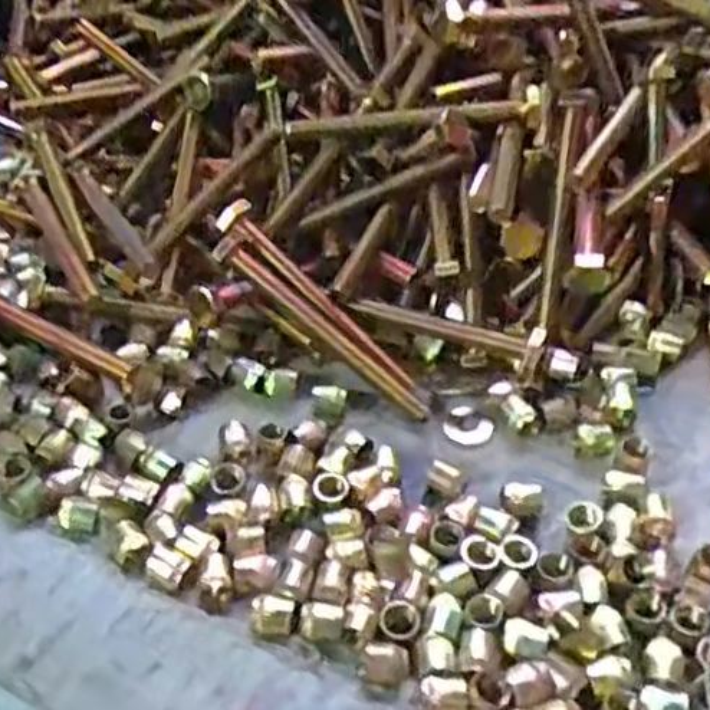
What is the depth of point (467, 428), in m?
0.334
